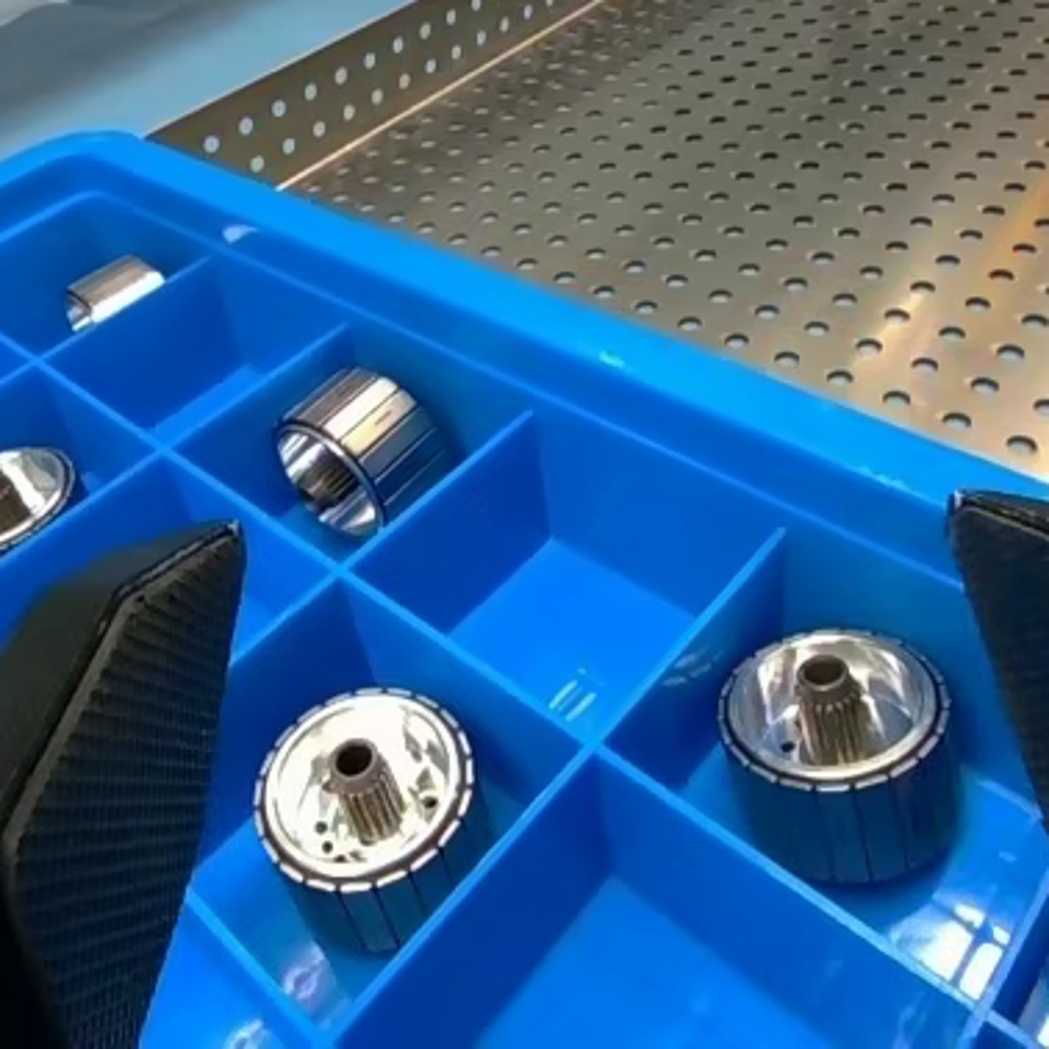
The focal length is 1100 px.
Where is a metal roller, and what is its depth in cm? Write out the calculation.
Position in the image: (831, 717)
Edges: (838, 631), (838, 881)
Span in pixels = 881 - 631 = 250 px
Actual span ≈ 3.7 cm
Distance = focal length · actual span / span in pixels = 1100 · 3.7 / 250 = 16.3 cm
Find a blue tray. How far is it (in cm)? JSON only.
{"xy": [650, 509], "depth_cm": 20.1}
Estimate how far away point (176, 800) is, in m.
0.085
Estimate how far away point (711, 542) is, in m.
0.193
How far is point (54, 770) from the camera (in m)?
0.065
